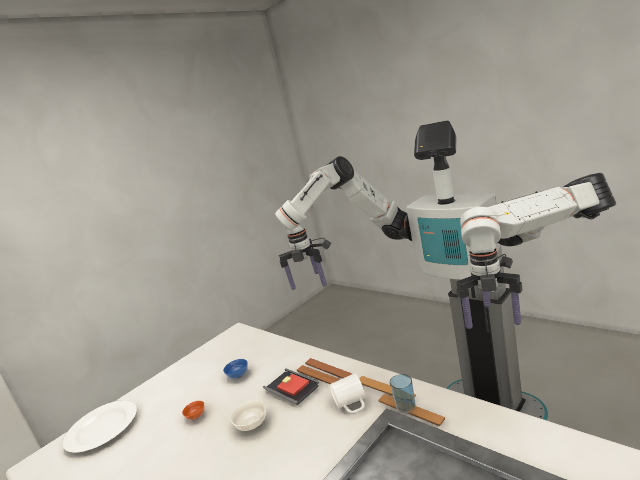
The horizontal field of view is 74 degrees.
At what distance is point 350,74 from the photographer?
341.7 cm

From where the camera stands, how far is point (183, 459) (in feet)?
4.390

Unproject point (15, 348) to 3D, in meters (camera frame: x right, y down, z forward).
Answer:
(-1.838, 0.655, 2.569)

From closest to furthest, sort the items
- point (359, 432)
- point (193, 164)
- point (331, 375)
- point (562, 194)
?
point (562, 194) < point (359, 432) < point (331, 375) < point (193, 164)

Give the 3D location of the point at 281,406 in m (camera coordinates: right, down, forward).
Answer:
(-0.133, 0.575, 1.468)

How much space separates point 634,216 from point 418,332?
1604 millimetres

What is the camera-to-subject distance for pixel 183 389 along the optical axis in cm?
170.6

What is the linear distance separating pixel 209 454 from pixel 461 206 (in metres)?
1.207

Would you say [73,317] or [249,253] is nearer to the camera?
[73,317]

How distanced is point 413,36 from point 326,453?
2741mm

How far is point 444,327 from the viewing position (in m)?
3.299

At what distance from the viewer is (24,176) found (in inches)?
100.69

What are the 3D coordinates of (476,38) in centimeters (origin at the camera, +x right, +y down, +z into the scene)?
(99.0, -127.5, 269.3)

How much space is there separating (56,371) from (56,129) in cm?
153.8

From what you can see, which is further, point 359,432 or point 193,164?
point 193,164

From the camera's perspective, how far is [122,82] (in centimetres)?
293.3

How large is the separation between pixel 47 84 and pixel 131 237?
3.538 feet

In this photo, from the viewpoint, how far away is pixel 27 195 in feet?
8.442

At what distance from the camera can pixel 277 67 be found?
3.896 metres

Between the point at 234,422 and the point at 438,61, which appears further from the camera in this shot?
the point at 438,61

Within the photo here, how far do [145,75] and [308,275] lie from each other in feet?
7.527

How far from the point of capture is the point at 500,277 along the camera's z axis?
102.7cm

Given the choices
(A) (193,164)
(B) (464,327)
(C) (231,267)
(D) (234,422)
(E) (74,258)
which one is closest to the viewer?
(D) (234,422)
